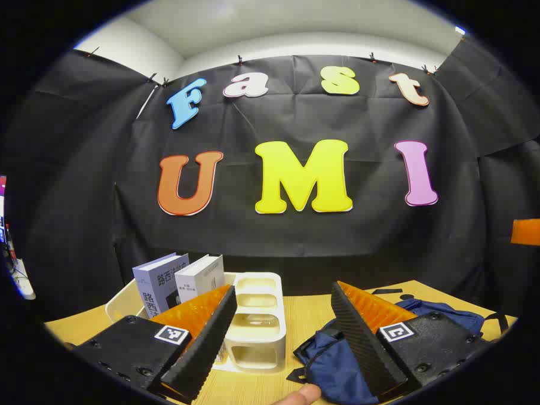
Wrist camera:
[INFO] more distant: the spot at pixel (x=153, y=306) or the spot at pixel (x=192, y=146): The spot at pixel (x=192, y=146)
[INFO] more distant: the spot at pixel (x=132, y=253) or the spot at pixel (x=420, y=281): The spot at pixel (x=132, y=253)
[INFO] more distant: the spot at pixel (x=373, y=197) or the spot at pixel (x=249, y=68): The spot at pixel (x=249, y=68)
[INFO] the spot at pixel (x=127, y=233) distance to camera: 70.5 cm
